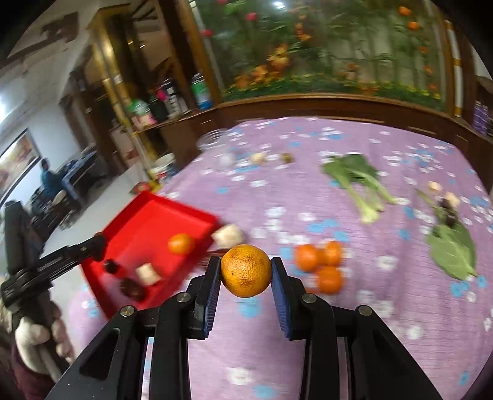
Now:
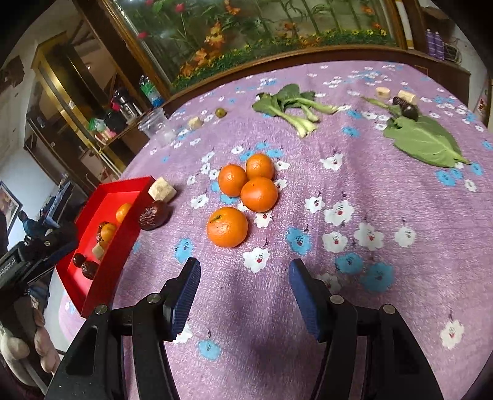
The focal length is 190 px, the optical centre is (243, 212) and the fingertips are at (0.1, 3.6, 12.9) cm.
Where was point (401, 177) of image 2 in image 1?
[426, 285]
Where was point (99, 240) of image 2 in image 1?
[146, 262]
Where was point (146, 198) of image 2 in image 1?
[209, 238]
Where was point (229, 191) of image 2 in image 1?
[305, 268]
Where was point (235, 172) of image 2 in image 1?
[312, 253]
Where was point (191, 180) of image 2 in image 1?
[256, 233]
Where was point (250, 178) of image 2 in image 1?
[324, 262]
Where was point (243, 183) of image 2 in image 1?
[316, 264]
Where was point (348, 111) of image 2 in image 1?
[404, 207]
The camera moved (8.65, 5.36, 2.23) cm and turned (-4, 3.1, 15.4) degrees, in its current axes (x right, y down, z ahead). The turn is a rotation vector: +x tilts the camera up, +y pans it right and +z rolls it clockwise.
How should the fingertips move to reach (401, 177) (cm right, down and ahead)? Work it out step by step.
Match in image 1: (426, 285)
Lens distortion: too large to triangulate
Depth ~ 13.6 cm
Right of the camera ~ 15.5 cm
Down from the camera ~ -3.5 cm
Offset = (right, down, depth) - fingertips = (15.5, -3.5, 13.6) - (0.1, 3.6, 12.9) = (15.4, -7.1, 0.7) cm
Between the fingers? no
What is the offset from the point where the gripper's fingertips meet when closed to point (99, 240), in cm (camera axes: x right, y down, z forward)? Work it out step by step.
Match in image 1: (146, 262)
Lens distortion: too large to triangulate
Depth ~ 24.6 cm
Right of the camera ~ -24.0 cm
Down from the camera ~ 4.7 cm
Offset = (right, down, depth) - fingertips = (-24.0, 4.7, 24.6) - (0.1, 3.6, 12.9) = (-24.1, 1.1, 11.7) cm
Between the fingers? no
